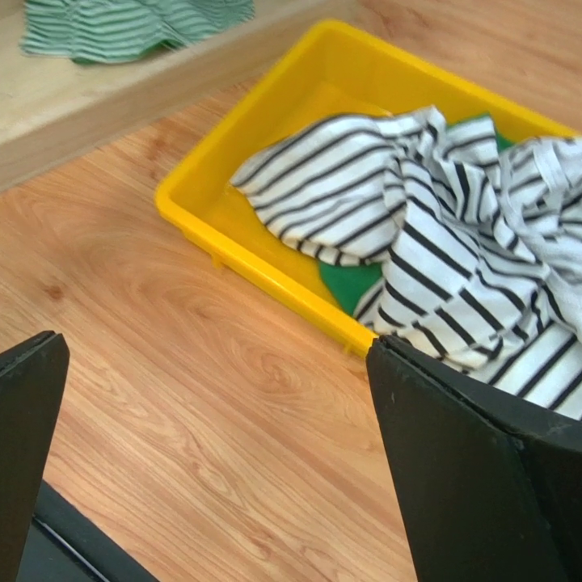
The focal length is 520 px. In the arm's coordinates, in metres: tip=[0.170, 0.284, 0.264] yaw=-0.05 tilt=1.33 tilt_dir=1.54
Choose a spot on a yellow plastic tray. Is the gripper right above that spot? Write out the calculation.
Yellow plastic tray: pixel (253, 109)
Going straight down, the gripper lands at: (243, 462)
Gap right in the picture ≈ 0.017 m
Gap up in the picture ≈ 0.277 m
Picture right, in the arm's axes = (cos(yaw), sin(yaw)) = (cos(-0.05), sin(-0.05)) = (0.999, -0.050)
Picture up, in the arm's axes = (-sin(yaw), cos(yaw)) = (0.050, 0.999)
Move = gap right × picture right + gap up × picture up = 0.017 × (0.999, -0.050) + 0.277 × (0.050, 0.999) = (0.031, 0.276) m
Target = tip + move = (0.170, 0.284) + (0.031, 0.276) = (0.201, 0.560) m
Length of the move = √(0.031² + 0.276²) = 0.278 m
Lined up (within 0.02 m)? 0.278 ≥ 0.02, so no
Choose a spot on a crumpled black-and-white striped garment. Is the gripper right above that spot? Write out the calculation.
Crumpled black-and-white striped garment: pixel (460, 230)
Going straight down, the gripper lands at: (243, 462)
Gap right in the picture ≈ 0.146 m
Gap up in the picture ≈ 0.128 m
Picture right, in the arm's axes = (cos(yaw), sin(yaw)) = (cos(-0.05), sin(-0.05)) = (0.999, -0.050)
Picture up, in the arm's axes = (-sin(yaw), cos(yaw)) = (0.050, 0.999)
Move = gap right × picture right + gap up × picture up = 0.146 × (0.999, -0.050) + 0.128 × (0.050, 0.999) = (0.152, 0.121) m
Target = tip + move = (0.170, 0.284) + (0.152, 0.121) = (0.322, 0.405) m
Length of the move = √(0.152² + 0.121²) = 0.194 m
Lined up (within 0.02 m)? 0.194 ≥ 0.02, so no
